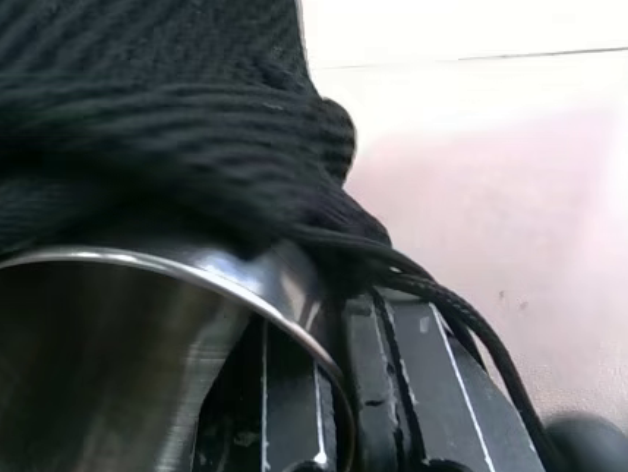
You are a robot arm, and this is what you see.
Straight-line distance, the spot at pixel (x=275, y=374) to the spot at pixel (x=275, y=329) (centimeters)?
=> 0.6
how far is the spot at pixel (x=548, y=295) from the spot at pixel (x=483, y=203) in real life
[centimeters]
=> 4.6
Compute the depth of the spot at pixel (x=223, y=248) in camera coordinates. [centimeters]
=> 6.3
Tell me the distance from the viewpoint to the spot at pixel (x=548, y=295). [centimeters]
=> 16.3
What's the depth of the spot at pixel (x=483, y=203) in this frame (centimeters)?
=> 19.9
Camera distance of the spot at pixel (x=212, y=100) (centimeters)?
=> 6.7
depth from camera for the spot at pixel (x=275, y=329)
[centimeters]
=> 7.0
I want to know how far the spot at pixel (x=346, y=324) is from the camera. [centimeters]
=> 7.5
